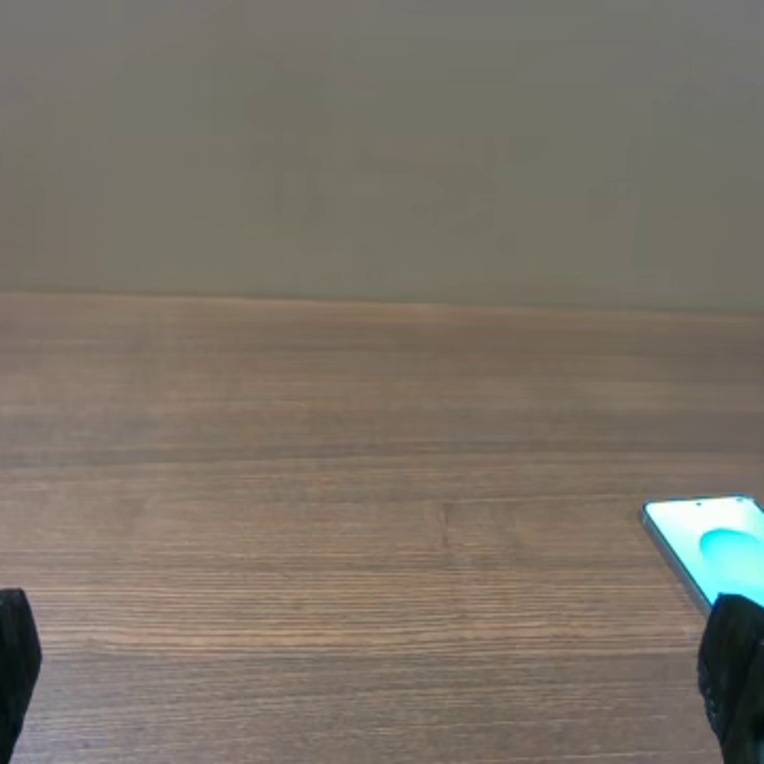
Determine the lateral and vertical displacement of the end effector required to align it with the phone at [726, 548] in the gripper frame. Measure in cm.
It's 18.0 centimetres right and 16.2 centimetres down in the gripper's frame.
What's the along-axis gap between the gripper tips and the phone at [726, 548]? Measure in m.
0.213 metres more.
